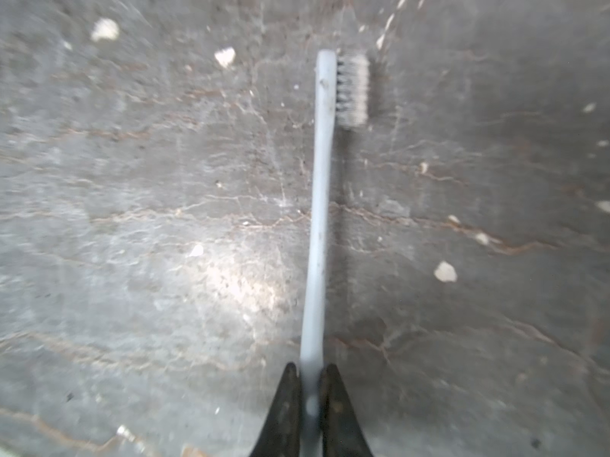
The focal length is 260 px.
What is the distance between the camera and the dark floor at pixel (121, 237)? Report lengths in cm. 11.4 centimeters
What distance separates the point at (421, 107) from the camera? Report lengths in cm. 8.8 centimeters
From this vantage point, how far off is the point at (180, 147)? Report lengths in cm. 10.5 centimeters
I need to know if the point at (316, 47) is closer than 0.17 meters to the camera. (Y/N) Y
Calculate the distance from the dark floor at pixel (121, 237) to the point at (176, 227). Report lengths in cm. 2.6 centimeters
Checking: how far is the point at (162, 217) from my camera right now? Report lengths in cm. 10.9 centimeters
